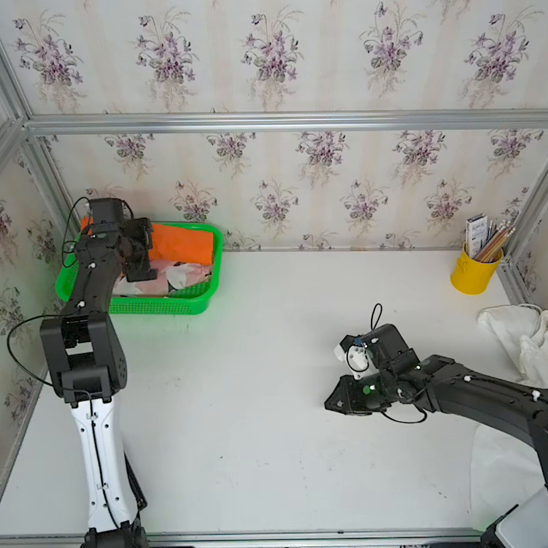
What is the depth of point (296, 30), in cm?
86.2
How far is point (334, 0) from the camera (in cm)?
82.8
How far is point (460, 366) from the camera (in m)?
0.65
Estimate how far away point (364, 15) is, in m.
0.86
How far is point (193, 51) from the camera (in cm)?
88.9
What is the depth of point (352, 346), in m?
0.84
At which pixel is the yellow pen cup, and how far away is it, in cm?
(470, 276), 111.9 cm
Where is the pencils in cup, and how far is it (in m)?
(485, 239), 1.092 m
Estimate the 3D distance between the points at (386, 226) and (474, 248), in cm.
23.7
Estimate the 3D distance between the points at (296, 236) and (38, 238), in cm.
64.0
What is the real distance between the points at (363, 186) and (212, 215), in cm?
40.1
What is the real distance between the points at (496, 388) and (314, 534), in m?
0.44
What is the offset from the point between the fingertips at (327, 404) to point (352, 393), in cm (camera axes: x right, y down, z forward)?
3.6, -4.2, -9.1
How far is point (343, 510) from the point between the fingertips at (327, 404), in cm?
19.1
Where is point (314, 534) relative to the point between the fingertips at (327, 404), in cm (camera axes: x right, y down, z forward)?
-3.1, 21.2, -8.2
